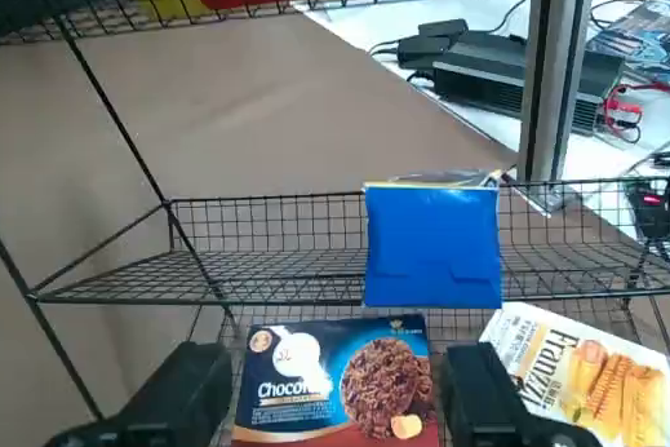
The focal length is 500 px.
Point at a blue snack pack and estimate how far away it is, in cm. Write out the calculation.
Position in the image: (433, 226)
Edge pixels: (369, 240), (497, 240)
Apparent span = 497 - 369 = 128 px
Actual span ~ 5.3 cm
Depth = focal length * actual span / apparent span = 500 * 5.3 / 128 = 20.7 cm
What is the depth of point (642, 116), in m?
0.676
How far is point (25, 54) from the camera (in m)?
1.128
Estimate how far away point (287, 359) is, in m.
0.417
